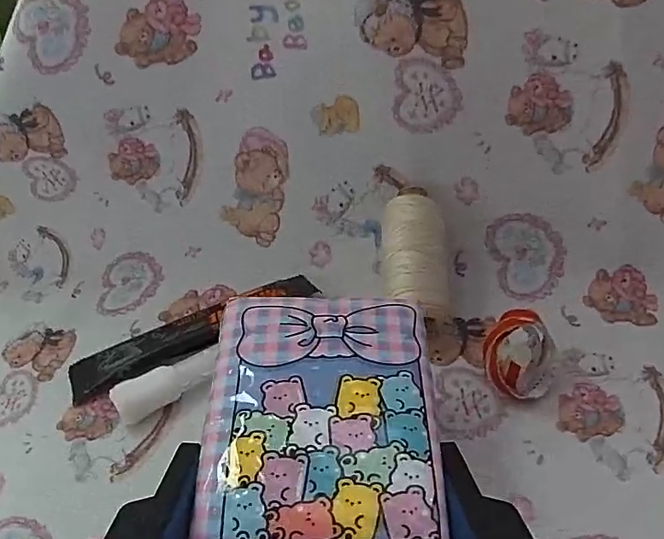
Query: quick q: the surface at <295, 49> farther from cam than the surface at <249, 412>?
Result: Yes.
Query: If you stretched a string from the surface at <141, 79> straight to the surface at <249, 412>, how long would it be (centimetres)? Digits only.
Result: 15.0
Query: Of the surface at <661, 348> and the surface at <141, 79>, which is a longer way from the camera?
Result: surface at <141, 79>
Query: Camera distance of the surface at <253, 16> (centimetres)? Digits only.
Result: 18.2
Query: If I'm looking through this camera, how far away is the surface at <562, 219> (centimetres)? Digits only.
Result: 19.0
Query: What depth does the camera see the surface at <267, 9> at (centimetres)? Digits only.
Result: 17.9
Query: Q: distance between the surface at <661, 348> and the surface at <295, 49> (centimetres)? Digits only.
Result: 17.5
